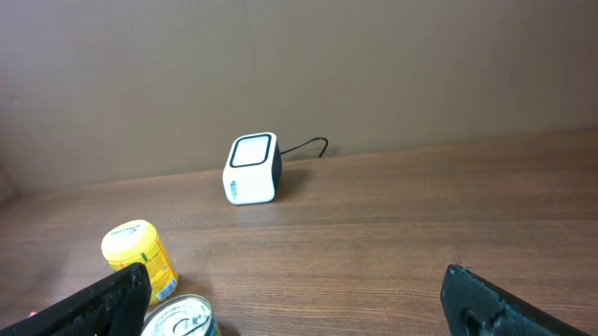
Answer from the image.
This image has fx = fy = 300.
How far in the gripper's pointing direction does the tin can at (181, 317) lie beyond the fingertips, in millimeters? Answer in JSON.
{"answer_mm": 134}

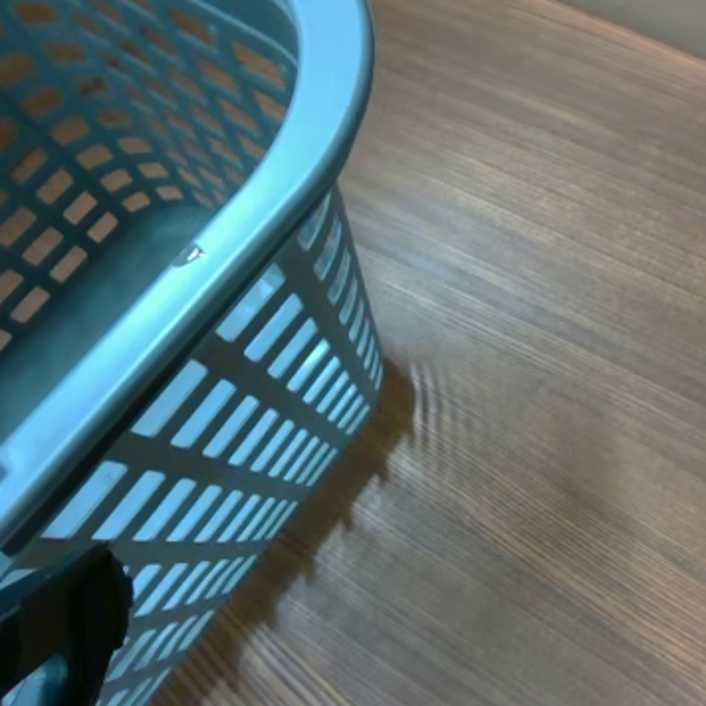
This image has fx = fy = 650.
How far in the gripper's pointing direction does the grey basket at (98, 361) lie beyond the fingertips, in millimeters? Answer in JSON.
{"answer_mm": 57}

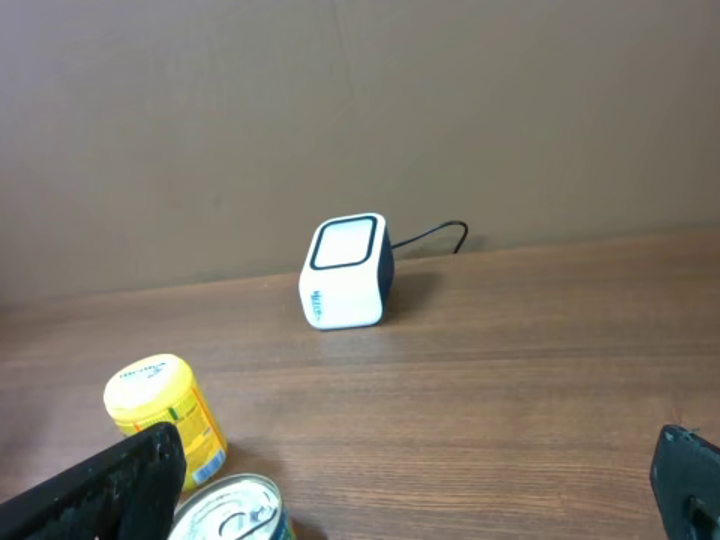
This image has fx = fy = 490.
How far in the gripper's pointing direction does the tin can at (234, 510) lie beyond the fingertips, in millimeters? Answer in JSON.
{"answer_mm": 134}

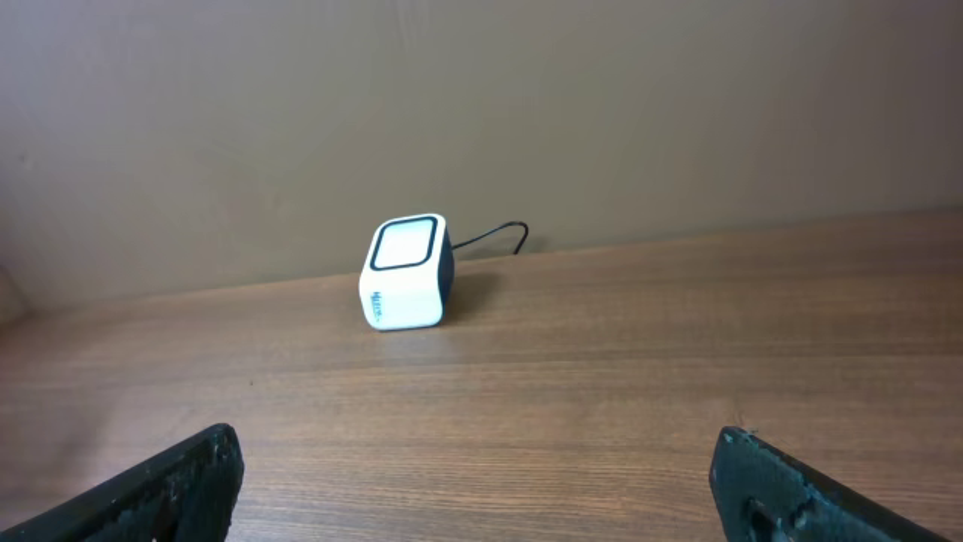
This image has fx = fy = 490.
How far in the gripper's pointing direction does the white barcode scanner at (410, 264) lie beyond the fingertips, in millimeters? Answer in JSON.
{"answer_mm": 407}

